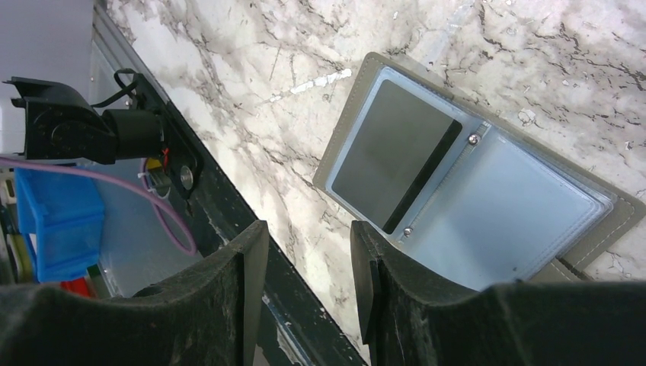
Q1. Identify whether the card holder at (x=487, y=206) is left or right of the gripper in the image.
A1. From the hand's current position, the card holder at (x=487, y=206) is to the right.

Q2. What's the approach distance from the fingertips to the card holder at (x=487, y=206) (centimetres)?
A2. The forward distance from the fingertips along the approach axis to the card holder at (x=487, y=206) is 1.9 cm.

